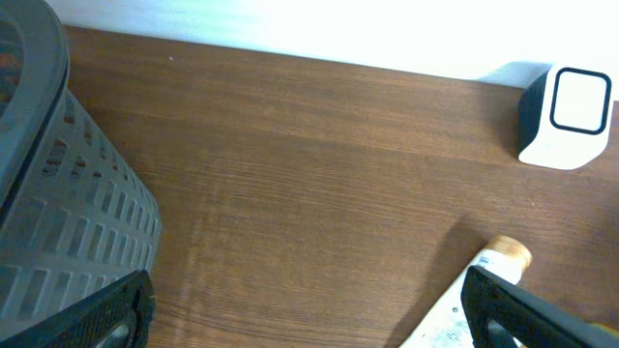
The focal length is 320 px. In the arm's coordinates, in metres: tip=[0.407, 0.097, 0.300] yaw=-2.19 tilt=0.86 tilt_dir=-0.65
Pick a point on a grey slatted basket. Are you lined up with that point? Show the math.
Grey slatted basket: at (58, 213)
Going straight down, the gripper lands at: (300, 303)
Error right in the image ~ -0.156 m
Error up in the image ~ 0.048 m
Image right, in the arm's axes = (cos(yaw), sin(yaw)) = (cos(-2.19), sin(-2.19)) = (-0.580, -0.814)
Image up, in the arm's axes = (-sin(yaw), cos(yaw)) = (0.814, -0.580)
Move = error right * image right + error up * image up = -0.156 * (-0.580, -0.814) + 0.048 * (0.814, -0.580) = (0.130, 0.099) m
New position = tip + move = (0.407, 0.097) + (0.130, 0.099) = (0.537, 0.196) m
Length of the move = sqrt(0.130**2 + 0.099**2) = 0.163 m
Lined up (within 0.02 m)? 0.163 >= 0.02, so no
